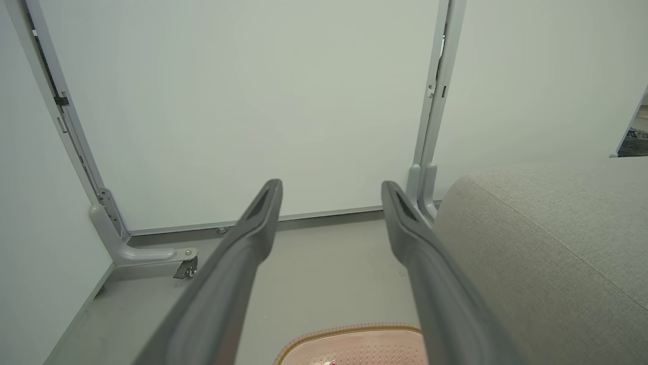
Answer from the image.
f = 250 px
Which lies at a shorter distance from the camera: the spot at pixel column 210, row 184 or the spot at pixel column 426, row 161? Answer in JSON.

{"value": "spot at pixel column 210, row 184"}

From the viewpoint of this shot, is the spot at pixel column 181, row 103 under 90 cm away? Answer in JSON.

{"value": true}

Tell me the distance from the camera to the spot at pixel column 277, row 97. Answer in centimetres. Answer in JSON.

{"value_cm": 66.9}

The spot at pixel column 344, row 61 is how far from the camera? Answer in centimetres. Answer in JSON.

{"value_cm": 66.5}

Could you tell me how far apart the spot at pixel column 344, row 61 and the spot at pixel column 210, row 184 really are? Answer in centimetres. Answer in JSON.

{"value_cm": 52.1}

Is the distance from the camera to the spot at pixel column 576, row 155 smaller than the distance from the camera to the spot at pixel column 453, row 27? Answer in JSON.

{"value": false}

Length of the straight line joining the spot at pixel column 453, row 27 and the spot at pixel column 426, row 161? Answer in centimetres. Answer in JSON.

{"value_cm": 40.5}

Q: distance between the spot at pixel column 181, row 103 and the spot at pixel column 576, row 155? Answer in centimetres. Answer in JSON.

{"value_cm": 143.6}

